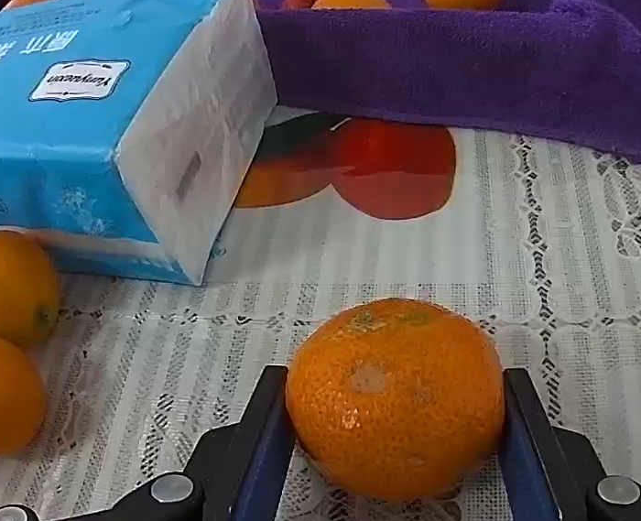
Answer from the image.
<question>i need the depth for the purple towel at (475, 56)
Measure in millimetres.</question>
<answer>163 millimetres</answer>
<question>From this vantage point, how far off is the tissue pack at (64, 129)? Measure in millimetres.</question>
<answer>121 millimetres</answer>
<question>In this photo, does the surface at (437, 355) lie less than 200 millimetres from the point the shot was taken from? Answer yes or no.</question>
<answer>yes</answer>
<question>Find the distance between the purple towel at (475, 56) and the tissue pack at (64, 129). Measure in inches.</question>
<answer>4.8 inches</answer>
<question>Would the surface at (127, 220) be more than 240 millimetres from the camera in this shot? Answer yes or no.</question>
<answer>no</answer>
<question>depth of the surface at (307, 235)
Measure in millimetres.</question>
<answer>164 millimetres</answer>
